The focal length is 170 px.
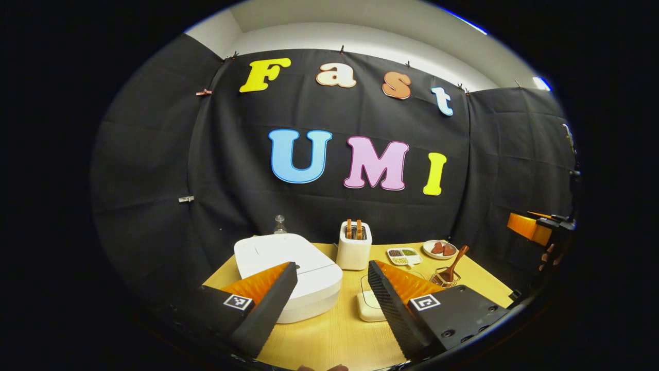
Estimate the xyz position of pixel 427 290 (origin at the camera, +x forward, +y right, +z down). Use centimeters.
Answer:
(7.6, 6.6, 7.9)

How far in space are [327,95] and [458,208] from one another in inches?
43.17

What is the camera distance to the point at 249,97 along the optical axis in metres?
0.725

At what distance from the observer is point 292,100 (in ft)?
2.452

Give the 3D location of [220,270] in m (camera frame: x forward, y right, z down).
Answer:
(0.453, -0.426, 0.357)

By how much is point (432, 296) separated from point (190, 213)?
106.4 centimetres

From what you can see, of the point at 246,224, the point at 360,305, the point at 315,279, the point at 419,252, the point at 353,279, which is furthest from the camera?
the point at 246,224

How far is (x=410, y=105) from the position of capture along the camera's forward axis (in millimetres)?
762

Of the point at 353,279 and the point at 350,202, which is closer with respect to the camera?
the point at 353,279

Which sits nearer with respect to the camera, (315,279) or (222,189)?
(315,279)

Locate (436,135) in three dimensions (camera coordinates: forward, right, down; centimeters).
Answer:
(75.6, 61.1, -34.8)

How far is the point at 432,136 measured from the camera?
0.759m

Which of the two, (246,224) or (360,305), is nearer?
(360,305)

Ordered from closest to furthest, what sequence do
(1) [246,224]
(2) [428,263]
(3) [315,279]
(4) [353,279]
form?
(3) [315,279], (4) [353,279], (2) [428,263], (1) [246,224]

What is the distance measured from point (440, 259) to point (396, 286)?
2.560 feet

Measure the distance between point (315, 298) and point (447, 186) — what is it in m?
0.934

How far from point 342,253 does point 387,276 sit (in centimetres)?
51.8

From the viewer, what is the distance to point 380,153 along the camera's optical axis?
0.811 m

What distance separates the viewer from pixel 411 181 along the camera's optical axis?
32.30 inches

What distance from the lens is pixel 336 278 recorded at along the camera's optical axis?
314mm

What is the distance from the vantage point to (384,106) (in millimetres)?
766

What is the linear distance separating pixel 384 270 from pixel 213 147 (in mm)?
1004

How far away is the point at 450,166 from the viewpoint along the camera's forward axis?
0.772m
